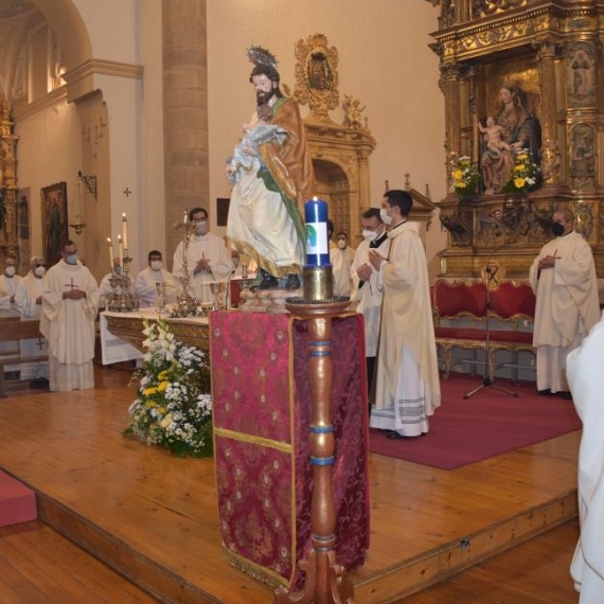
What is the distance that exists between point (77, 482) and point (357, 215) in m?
11.3

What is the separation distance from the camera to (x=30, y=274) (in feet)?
39.3

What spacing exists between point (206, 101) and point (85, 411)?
20.9ft

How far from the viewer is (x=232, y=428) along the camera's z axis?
3.73 metres

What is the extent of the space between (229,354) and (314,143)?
11665 mm

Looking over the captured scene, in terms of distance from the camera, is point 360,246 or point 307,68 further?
point 307,68

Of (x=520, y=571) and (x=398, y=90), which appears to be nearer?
(x=520, y=571)

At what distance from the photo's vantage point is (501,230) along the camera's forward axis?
1063 centimetres

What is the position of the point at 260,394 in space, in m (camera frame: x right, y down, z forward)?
(-0.19, 0.43, 3.53)

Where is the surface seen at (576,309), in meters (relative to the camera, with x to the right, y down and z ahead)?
(3.05, 0.09, 8.42)

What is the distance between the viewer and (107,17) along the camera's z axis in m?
12.7

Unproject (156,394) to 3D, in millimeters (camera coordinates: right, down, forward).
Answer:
(-1147, 730, 5966)

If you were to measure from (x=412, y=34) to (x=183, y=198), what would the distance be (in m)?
7.90

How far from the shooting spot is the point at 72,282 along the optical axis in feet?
32.3

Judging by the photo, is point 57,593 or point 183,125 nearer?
point 57,593

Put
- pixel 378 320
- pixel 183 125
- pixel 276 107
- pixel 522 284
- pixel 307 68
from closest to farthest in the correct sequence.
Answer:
pixel 276 107 < pixel 378 320 < pixel 522 284 < pixel 183 125 < pixel 307 68

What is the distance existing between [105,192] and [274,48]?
430cm

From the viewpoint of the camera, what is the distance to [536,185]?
10157 millimetres

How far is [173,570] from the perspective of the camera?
370cm

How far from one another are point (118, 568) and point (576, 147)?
26.5 feet

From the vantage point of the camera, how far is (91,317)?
9.95 meters

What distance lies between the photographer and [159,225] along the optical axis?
41.9ft

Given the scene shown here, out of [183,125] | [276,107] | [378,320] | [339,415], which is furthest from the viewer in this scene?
[183,125]
